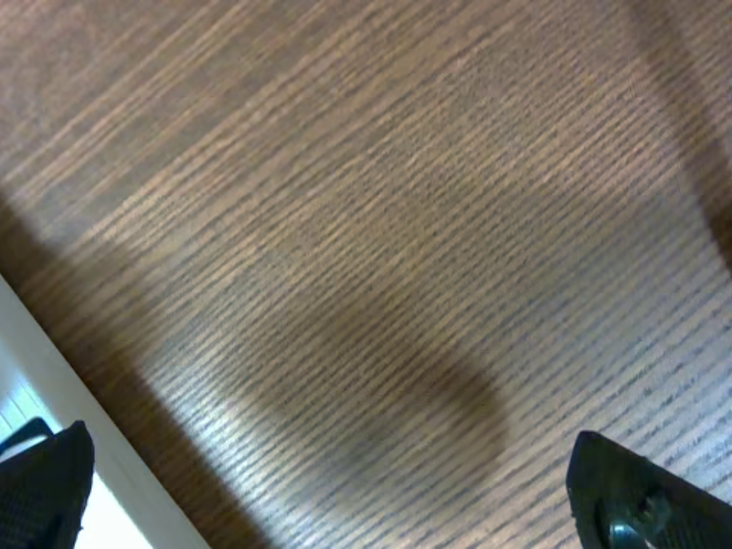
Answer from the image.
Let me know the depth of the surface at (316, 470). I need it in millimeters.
about 120 mm

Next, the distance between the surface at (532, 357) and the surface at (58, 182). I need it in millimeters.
about 131 mm

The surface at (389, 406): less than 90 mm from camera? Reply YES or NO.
NO

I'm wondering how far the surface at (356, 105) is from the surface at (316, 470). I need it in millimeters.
about 91 mm

